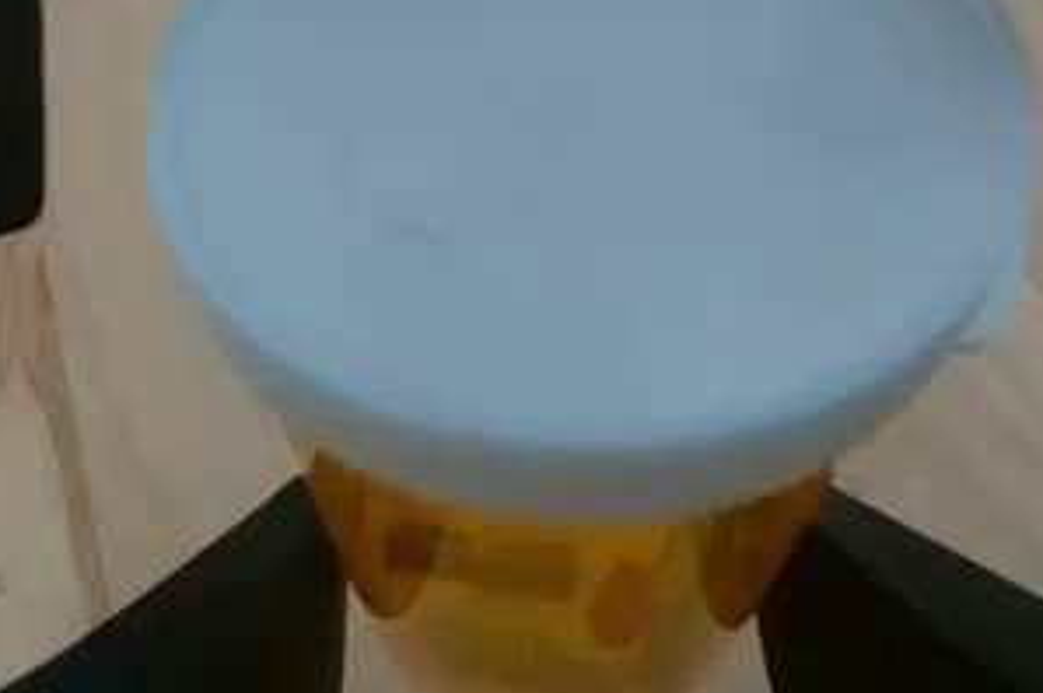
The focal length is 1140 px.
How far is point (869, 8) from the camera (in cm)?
5.8
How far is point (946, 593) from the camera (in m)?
0.078
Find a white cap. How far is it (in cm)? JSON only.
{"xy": [593, 152], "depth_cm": 5.4}
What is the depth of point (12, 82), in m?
0.068
